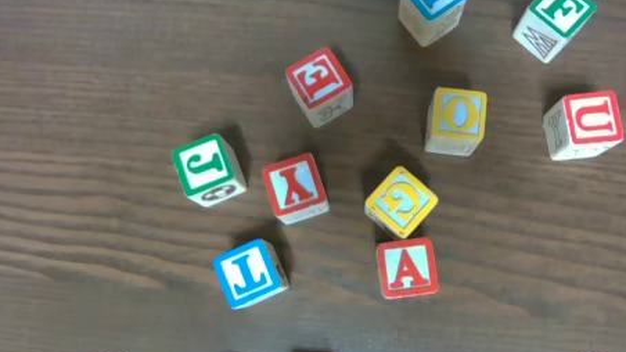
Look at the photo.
Suppose a robot labels objects in order along a horizontal pass, and the yellow-topped cube at pixel (402,201) gets a later label than the red-lettered cube at pixel (297,196). Did it start at the left or right?
left
To find the yellow-topped cube at pixel (402,201) in the image after spotting the red-lettered cube at pixel (297,196), should I look right or left?
right
